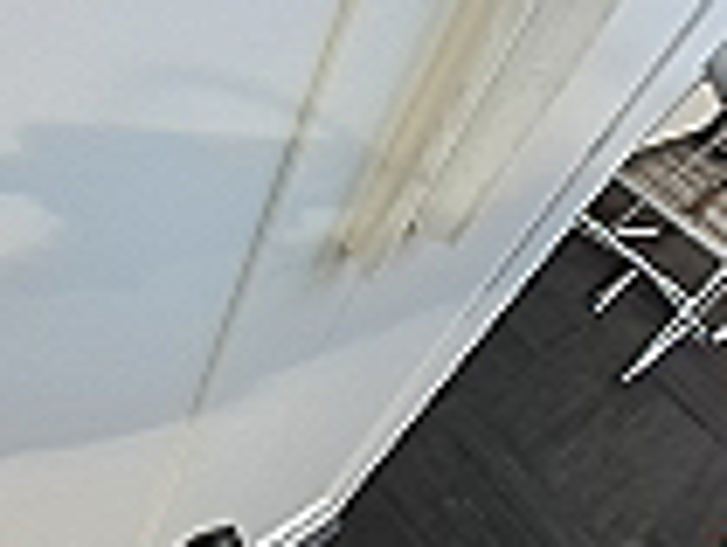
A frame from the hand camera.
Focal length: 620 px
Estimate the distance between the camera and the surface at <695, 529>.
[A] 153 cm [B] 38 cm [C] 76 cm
A
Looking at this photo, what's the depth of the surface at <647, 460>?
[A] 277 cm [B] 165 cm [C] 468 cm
B
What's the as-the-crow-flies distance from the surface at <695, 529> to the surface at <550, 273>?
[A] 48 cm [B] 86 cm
B
